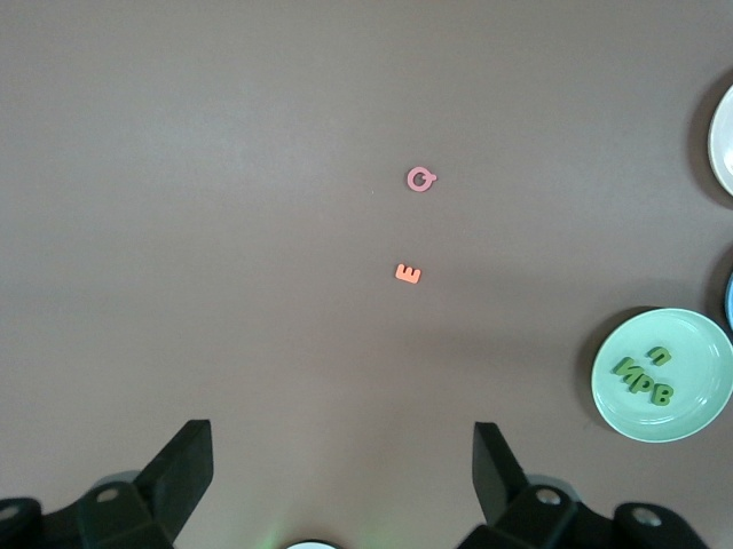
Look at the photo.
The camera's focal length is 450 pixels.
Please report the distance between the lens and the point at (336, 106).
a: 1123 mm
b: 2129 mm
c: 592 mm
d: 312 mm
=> c
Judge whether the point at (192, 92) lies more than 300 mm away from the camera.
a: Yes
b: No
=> a
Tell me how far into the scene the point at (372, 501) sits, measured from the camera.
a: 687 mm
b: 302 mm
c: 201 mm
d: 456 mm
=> a
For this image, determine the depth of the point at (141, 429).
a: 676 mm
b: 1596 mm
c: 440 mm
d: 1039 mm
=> a
